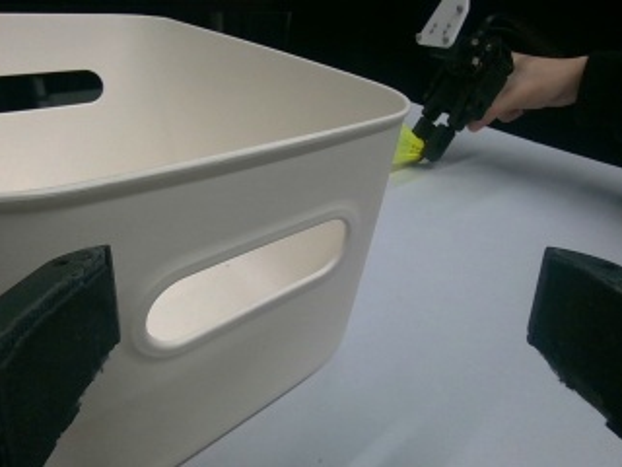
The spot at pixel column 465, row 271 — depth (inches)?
13.4 in.
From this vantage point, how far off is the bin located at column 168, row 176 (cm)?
Estimated at 10.5 cm.
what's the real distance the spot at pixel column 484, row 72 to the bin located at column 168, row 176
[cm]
Looks like 43.8 cm.
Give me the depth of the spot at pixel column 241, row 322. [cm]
15.7 cm, roughly.
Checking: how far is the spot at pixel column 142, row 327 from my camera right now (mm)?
123 mm, roughly.
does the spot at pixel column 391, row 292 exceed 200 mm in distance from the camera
yes
